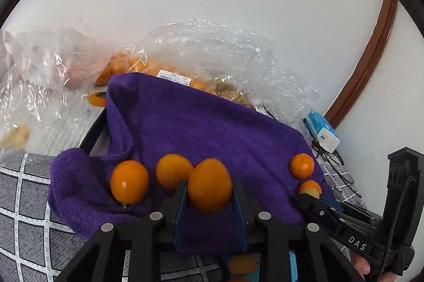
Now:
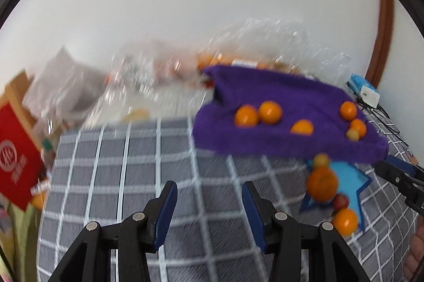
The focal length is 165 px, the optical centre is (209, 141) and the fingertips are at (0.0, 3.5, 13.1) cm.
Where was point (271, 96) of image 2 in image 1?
[197, 133]
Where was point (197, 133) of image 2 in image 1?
[52, 199]
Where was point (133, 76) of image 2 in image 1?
[28, 75]
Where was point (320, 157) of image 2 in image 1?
[243, 260]
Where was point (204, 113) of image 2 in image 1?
[64, 163]
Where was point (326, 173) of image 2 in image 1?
out of view
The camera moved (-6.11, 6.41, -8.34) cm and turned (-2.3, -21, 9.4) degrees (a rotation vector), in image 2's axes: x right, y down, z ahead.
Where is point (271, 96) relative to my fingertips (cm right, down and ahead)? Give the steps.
In image 1: (197, 133)
Lens distortion: too large to triangulate
Depth by eye ~ 29.2 cm
Right of the camera ~ 11.9 cm
Down from the camera ~ -8.7 cm
Offset = (right, down, depth) - fingertips = (11.9, -8.7, 29.2) - (0.0, 3.5, 13.1) = (11.9, -12.2, 16.1) cm
Is that point where the fingertips would close? no
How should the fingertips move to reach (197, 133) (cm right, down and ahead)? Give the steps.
In image 1: (52, 199)
Lens distortion: too large to triangulate
Depth by eye ~ 19.9 cm
Right of the camera = (x - centre x) * depth / focal length = (197 - 209) * 19.9 / 165 = -1.4 cm
Down from the camera = (y - centre y) * depth / focal length = (133 - 141) * 19.9 / 165 = -1.0 cm
Offset = (right, down, depth) - fingertips = (-1.4, -1.0, 19.9) - (0.0, 3.5, 13.1) = (-1.4, -4.5, 6.8) cm
Is that point where the fingertips would close? no
